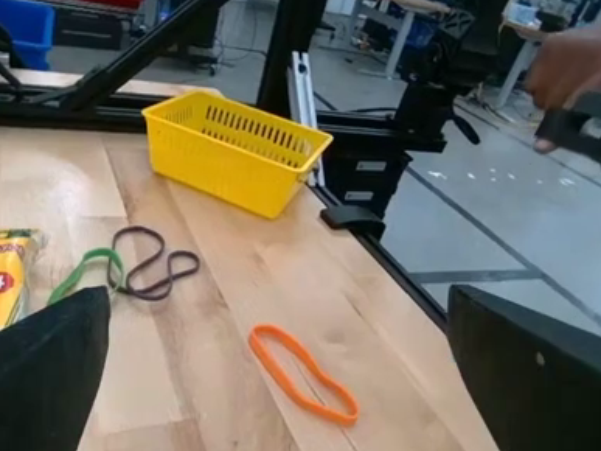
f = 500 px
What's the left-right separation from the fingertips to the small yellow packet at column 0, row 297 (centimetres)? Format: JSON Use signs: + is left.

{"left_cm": 13.1}

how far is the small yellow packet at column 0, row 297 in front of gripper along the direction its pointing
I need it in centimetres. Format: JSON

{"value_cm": 13.0}

